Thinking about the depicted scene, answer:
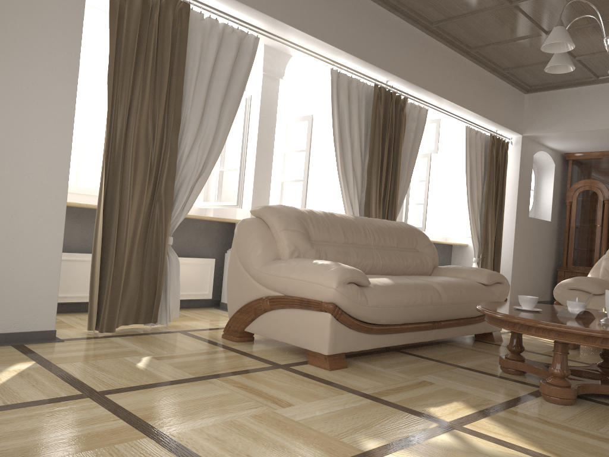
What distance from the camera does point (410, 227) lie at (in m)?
4.46

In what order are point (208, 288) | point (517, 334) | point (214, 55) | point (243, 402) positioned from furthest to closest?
point (208, 288)
point (214, 55)
point (517, 334)
point (243, 402)

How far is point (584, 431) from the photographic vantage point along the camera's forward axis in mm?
2138

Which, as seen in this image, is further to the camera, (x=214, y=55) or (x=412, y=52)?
(x=412, y=52)

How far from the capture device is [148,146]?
11.1 ft

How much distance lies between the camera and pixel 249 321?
3.22 metres

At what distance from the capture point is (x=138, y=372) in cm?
244

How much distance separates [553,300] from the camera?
8.09 m

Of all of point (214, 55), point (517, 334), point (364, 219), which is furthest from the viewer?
point (364, 219)

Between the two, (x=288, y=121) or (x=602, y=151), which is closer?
(x=288, y=121)

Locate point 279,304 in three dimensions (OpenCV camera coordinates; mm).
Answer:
(-146, 440, 3037)

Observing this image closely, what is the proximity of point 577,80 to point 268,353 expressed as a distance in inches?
218

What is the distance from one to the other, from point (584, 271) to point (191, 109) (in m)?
6.48

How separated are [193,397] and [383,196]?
345 centimetres

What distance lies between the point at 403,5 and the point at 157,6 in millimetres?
2445

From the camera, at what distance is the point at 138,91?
3304 mm

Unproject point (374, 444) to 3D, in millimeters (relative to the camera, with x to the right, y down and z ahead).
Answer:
(242, 740, 1810)

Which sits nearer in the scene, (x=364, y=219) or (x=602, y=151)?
(x=364, y=219)

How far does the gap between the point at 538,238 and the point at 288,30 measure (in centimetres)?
519

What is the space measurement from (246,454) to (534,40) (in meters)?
5.25

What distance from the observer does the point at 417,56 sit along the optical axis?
527 cm

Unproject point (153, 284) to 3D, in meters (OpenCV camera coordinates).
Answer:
(-1.00, 0.37, 3.49)

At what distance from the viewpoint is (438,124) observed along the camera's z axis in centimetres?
621
